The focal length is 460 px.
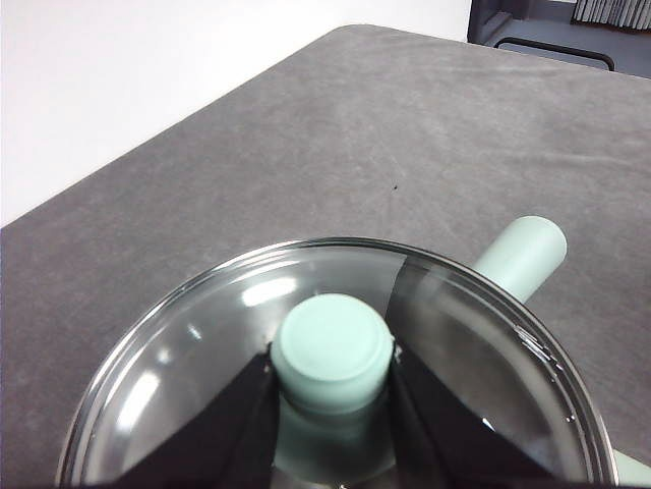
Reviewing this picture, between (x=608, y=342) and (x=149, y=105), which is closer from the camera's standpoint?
(x=608, y=342)

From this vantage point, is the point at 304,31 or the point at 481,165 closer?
the point at 481,165

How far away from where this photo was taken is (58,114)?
17.73 inches

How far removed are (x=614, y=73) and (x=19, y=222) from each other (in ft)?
2.389

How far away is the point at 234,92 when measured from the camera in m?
0.624

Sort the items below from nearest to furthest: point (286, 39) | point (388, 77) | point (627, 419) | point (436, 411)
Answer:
point (436, 411), point (627, 419), point (388, 77), point (286, 39)

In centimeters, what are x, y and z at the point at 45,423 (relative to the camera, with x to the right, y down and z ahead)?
(-18.5, 11.4, 29.7)

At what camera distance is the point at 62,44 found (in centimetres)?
43.1

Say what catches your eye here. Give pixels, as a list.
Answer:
- glass lid (184, 366)

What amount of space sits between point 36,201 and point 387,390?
47.4 cm

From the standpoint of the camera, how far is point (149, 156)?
1.698 feet

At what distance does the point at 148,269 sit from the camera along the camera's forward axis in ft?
1.287

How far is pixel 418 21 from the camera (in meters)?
1.038

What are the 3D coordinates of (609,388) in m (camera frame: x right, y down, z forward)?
(0.179, 0.093, 0.301)

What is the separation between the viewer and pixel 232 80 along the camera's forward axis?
62.6 centimetres

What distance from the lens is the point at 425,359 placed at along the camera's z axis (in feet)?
0.563

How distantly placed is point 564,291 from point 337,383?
0.312 m

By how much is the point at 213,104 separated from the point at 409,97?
254 mm
